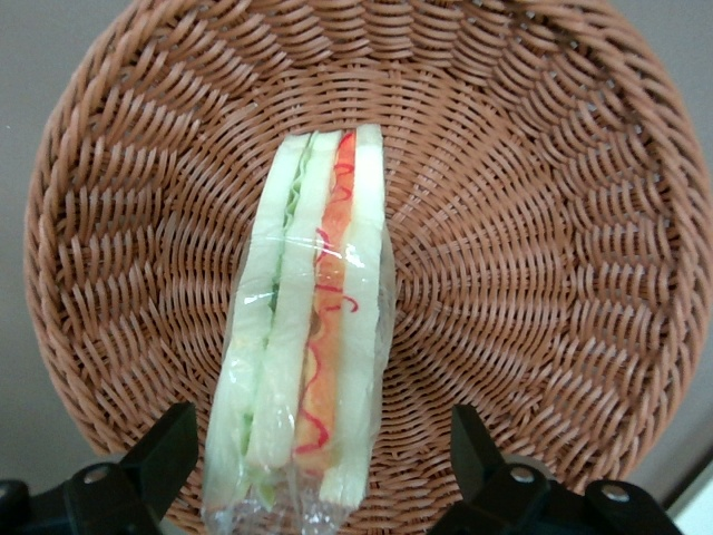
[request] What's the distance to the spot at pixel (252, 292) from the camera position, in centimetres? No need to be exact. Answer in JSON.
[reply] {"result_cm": 15}
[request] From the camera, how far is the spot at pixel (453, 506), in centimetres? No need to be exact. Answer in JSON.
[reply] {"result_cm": 9}
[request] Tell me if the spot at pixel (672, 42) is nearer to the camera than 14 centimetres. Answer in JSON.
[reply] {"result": false}
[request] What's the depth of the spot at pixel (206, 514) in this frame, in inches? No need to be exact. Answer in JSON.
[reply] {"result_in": 5}
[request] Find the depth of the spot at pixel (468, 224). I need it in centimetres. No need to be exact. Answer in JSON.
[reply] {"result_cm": 22}
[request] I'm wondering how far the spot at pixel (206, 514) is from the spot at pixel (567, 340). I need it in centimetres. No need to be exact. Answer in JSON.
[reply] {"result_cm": 19}
